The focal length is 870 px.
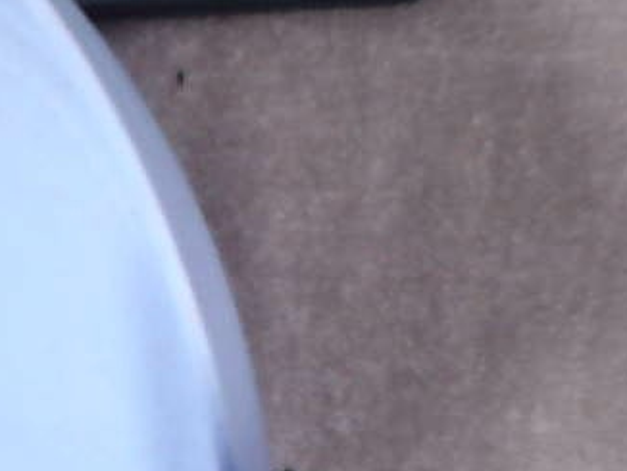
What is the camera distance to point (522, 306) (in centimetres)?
22.3

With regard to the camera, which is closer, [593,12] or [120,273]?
[120,273]

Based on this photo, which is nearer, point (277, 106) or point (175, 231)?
point (175, 231)

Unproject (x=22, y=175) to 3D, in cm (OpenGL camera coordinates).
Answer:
(-4.8, 1.0, -14.1)

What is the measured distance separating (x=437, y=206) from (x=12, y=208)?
0.401ft

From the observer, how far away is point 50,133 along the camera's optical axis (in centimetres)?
13.3

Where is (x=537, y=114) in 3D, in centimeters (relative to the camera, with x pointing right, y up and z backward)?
(5.8, 3.1, -23.2)

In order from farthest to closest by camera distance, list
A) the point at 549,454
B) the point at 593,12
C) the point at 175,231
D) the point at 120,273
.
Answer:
the point at 593,12, the point at 549,454, the point at 120,273, the point at 175,231

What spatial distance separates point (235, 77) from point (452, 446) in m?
0.122

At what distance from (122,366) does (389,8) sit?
15.2 centimetres

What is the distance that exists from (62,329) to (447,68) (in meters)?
0.139

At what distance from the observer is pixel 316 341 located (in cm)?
23.5

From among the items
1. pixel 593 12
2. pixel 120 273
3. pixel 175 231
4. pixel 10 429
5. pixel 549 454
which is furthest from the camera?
pixel 593 12

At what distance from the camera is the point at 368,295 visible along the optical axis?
234mm

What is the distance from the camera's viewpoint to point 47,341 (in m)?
0.147

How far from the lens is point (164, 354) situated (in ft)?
0.415

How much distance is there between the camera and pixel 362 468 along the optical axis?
22.4cm

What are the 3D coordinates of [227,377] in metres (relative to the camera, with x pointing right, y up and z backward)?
(-0.009, -0.015, -0.093)

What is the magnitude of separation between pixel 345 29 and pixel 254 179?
4.9 centimetres

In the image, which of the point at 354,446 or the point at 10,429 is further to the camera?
the point at 354,446

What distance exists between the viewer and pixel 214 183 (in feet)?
0.832

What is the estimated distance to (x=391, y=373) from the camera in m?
0.228

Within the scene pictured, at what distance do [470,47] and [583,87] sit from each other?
31 mm
